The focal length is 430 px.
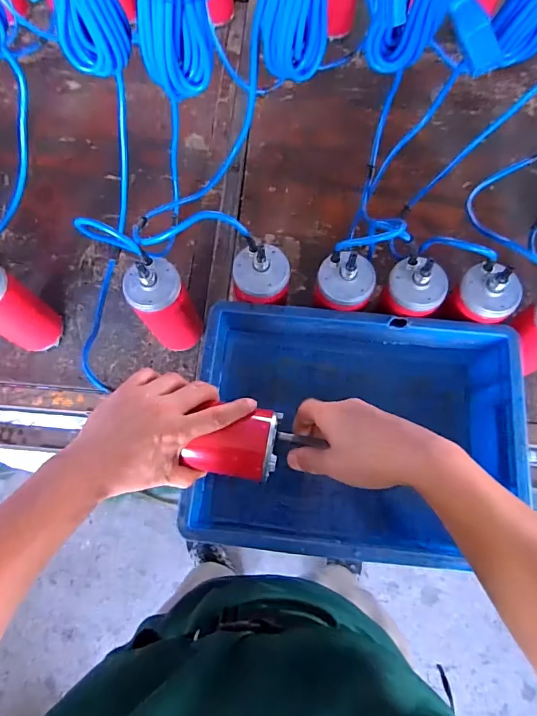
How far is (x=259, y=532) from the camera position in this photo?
490 mm

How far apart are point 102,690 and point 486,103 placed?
108.1 centimetres

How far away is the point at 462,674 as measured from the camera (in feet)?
3.88

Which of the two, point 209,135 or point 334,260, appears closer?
point 334,260

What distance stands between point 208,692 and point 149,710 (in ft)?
0.13

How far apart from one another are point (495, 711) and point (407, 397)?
1069mm

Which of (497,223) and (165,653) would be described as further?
(497,223)

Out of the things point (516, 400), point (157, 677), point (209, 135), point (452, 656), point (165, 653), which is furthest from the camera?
point (452, 656)

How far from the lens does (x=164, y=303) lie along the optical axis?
21.55 inches

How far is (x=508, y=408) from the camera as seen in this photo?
52.6 cm

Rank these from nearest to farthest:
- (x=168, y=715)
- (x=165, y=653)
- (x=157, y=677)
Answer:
(x=168, y=715) → (x=157, y=677) → (x=165, y=653)

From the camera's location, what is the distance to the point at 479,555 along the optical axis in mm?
329

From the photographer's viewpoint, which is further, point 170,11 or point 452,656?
point 452,656

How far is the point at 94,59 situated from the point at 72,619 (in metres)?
1.41

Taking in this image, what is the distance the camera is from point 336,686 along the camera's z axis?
0.31 m

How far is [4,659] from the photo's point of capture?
1.22m

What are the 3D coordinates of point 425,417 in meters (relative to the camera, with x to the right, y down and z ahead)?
(0.243, 0.092, 0.659)

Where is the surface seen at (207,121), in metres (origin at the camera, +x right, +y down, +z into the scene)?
(-0.118, -0.460, 0.831)

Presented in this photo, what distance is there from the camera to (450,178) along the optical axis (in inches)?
30.71

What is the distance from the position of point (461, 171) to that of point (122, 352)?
683 mm

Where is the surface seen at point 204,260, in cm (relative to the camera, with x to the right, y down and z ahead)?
(-11.3, -17.3, 75.9)

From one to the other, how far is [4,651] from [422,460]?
1.46 metres

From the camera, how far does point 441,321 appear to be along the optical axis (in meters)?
0.56
